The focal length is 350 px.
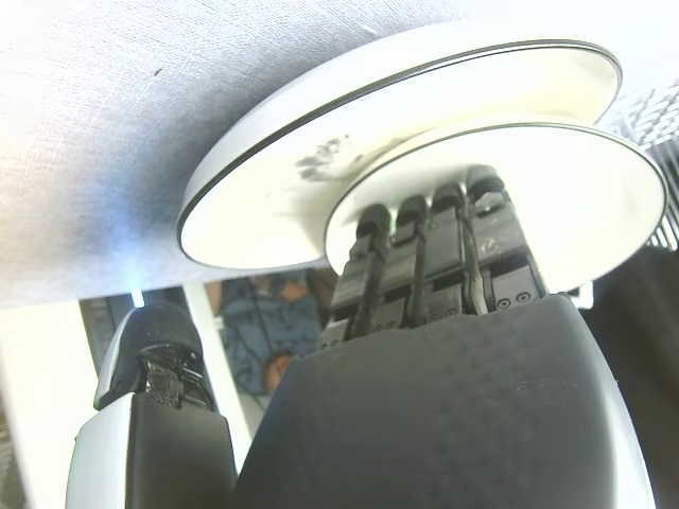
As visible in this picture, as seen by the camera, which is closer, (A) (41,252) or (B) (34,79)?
(B) (34,79)

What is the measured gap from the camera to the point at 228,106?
108mm

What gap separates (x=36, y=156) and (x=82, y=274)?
0.379ft

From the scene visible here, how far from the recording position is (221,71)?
0.310 ft

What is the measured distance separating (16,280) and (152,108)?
14.0cm

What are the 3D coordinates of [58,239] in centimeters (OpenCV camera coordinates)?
(-13.0, -1.3, 14.7)

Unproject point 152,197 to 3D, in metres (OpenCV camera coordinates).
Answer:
(-0.086, -0.030, 0.143)

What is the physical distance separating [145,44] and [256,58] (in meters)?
0.03

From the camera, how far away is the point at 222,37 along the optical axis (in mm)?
85

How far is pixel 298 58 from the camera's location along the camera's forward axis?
100 mm

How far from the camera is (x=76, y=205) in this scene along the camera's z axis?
0.13 meters

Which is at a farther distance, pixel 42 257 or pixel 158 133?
pixel 42 257

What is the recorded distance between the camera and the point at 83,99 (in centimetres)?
8.6

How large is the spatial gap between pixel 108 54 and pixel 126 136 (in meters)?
0.03

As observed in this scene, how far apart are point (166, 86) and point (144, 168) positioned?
4.0 centimetres

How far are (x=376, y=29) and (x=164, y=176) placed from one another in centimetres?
9.1

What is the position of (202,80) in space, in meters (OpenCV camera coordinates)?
(-0.044, -0.052, 0.095)

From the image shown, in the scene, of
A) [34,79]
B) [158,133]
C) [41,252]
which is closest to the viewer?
[34,79]

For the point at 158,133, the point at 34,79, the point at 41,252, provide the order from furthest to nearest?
the point at 41,252 > the point at 158,133 > the point at 34,79

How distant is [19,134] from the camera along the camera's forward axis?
89 millimetres

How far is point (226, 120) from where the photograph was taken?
0.11 meters

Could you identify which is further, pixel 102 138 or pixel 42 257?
pixel 42 257

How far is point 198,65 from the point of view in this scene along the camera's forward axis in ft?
0.30
